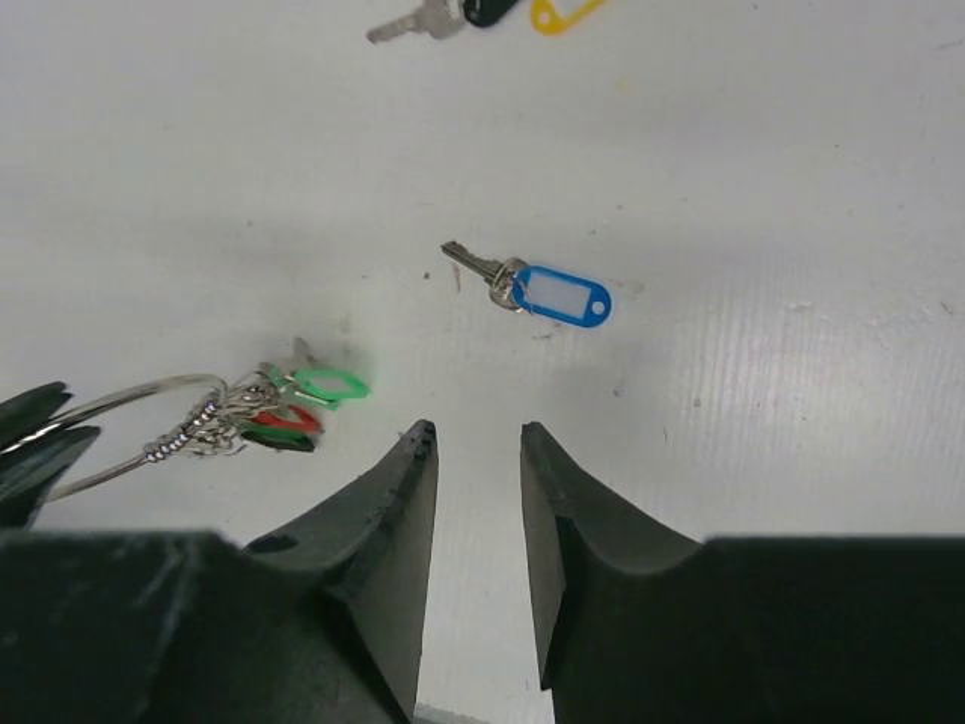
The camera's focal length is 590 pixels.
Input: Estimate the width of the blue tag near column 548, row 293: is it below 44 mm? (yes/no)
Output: yes
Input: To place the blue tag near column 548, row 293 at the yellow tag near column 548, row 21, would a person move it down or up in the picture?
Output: up
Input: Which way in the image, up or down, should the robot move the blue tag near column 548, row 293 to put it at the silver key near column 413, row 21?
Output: up
